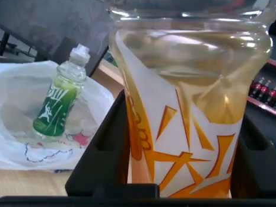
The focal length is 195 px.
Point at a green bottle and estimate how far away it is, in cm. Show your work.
Position in the image: (59, 100)
Edges: (43, 139), (83, 45)
Span in pixels = √((83 − 43)² + (139 − 45)²) = 102 px
Real span ≈ 23.0 cm
Depth = focal length × real span ÷ span in pixels = 195 × 23.0 ÷ 102 = 44.0 cm
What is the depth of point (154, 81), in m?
0.074
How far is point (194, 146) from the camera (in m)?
0.078
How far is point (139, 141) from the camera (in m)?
0.083
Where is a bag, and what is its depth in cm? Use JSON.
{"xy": [6, 130], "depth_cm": 40.3}
